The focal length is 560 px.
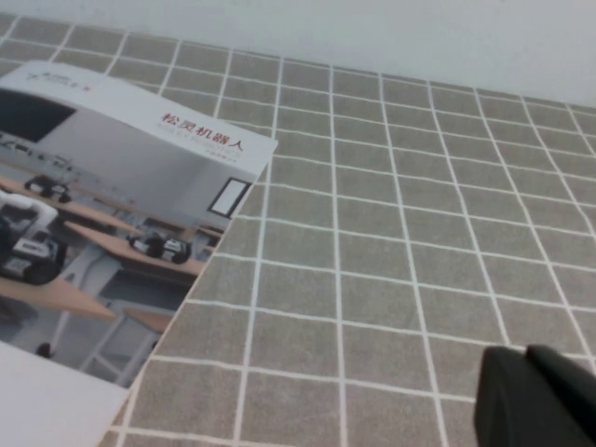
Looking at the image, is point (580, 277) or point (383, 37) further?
point (383, 37)

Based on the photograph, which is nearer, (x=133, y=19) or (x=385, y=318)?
(x=385, y=318)

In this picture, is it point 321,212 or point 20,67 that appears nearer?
point 321,212

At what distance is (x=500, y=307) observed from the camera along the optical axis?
0.340 metres

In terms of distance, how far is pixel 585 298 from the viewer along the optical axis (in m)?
0.361

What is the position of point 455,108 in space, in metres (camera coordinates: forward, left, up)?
(0.545, -0.157, 0.126)

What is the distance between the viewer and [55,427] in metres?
0.233

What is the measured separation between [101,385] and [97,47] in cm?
36.7

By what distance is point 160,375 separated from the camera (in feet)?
0.864

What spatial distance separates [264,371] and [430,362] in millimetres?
90

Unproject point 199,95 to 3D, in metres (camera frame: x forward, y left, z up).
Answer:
(0.479, 0.080, 0.122)

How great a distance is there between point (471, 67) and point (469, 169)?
0.520 ft

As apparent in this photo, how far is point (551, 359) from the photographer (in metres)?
0.094

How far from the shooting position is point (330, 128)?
474 millimetres

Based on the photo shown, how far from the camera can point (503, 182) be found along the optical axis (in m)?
0.454

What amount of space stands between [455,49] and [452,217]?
0.759 feet

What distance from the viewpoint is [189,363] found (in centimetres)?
27.1
